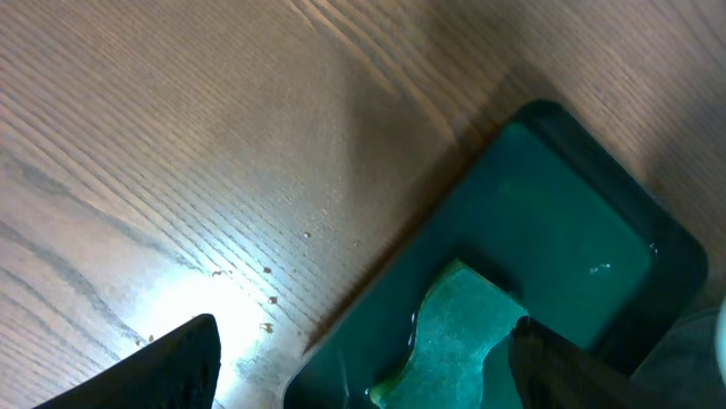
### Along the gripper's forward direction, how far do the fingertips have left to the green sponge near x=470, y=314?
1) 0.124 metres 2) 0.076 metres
1) 0.124 metres

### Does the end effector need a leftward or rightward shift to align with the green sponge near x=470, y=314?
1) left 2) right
2) right

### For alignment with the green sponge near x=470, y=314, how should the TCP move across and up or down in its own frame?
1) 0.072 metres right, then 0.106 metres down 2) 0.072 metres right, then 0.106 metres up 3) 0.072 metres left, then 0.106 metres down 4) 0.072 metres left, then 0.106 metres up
1) 0.072 metres right, then 0.106 metres down

